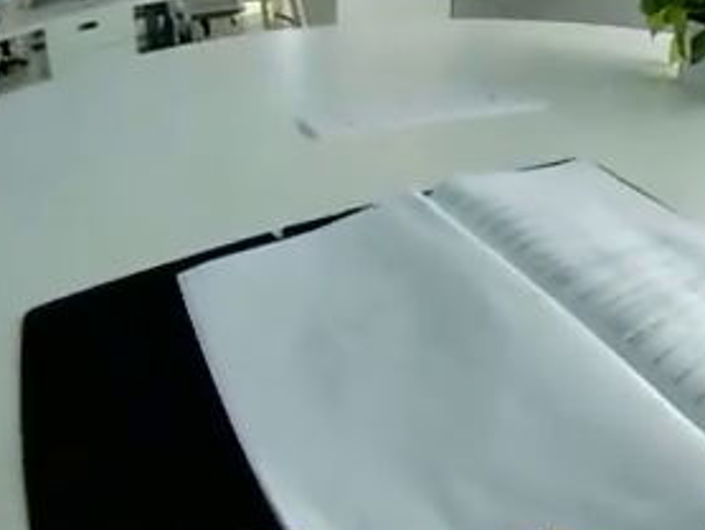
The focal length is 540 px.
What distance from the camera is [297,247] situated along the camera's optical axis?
13.82 inches

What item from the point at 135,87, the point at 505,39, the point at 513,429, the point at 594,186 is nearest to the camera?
the point at 513,429

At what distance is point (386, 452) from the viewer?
21.9 centimetres

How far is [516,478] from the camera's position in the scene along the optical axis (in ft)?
0.664

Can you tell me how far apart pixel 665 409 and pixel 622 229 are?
0.564ft

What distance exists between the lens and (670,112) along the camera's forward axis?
0.630 metres

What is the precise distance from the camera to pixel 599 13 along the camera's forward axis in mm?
2573

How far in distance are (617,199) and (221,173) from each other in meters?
0.337

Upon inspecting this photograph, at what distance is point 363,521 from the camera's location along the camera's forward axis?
0.633 feet

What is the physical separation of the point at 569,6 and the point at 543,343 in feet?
10.397

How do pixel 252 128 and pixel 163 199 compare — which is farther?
pixel 252 128

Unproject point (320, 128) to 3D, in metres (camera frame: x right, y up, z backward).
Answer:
(-0.034, 0.141, -0.538)

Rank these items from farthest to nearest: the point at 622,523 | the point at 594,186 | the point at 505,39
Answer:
the point at 505,39, the point at 594,186, the point at 622,523

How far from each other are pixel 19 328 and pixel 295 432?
8.09 inches

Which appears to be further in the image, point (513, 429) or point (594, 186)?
point (594, 186)

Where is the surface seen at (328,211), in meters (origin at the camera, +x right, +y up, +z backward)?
(-0.018, 0.039, -0.394)

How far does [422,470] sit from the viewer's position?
211 mm

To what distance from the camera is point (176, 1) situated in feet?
12.011

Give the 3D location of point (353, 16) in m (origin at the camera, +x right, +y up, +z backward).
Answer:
(-0.026, 1.365, -2.720)

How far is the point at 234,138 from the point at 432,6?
2.806m

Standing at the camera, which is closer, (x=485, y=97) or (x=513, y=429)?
(x=513, y=429)

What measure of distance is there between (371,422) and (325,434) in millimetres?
22

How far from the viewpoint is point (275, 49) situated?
867mm
